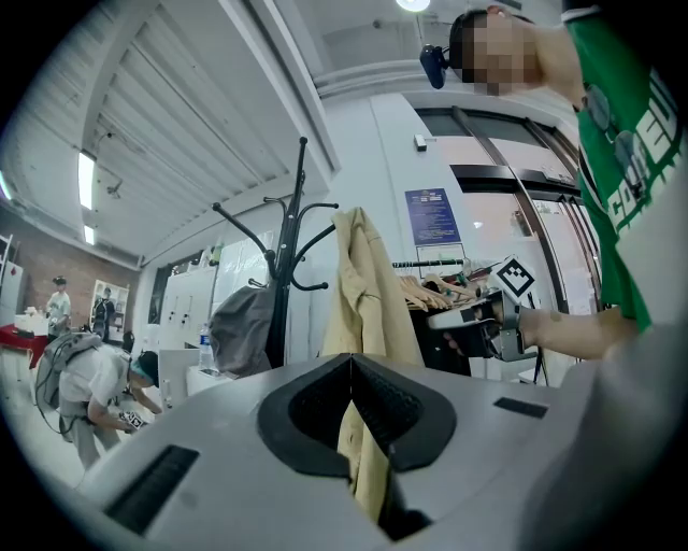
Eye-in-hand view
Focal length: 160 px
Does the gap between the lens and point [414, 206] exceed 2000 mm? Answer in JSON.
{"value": false}
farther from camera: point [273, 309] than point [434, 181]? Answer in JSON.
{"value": false}
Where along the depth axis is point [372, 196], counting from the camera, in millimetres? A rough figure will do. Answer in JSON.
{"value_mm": 1167}
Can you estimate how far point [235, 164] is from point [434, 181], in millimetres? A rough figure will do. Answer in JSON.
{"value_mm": 1746}
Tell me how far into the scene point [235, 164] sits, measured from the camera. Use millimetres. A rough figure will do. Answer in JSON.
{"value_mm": 1177}
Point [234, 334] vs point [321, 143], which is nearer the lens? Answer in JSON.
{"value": "point [234, 334]"}
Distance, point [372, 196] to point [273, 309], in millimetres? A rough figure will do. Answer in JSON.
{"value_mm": 1136}
